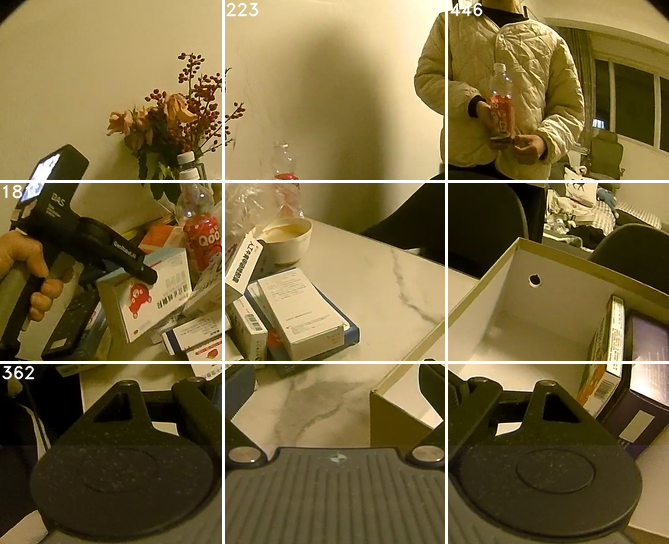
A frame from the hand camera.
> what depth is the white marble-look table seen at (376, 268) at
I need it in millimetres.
532 mm
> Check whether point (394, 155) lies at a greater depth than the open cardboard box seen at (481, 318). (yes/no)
Yes
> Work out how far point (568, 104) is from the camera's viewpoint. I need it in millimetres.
551 mm
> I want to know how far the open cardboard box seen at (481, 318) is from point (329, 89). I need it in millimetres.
784 mm
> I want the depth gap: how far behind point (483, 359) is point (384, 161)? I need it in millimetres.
702 mm
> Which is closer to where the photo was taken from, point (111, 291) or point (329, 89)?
Point (111, 291)
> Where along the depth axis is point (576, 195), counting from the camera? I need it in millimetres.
1944 mm
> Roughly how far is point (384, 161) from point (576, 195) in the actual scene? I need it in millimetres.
2062 mm
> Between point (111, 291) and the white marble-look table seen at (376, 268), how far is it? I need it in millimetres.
406 mm
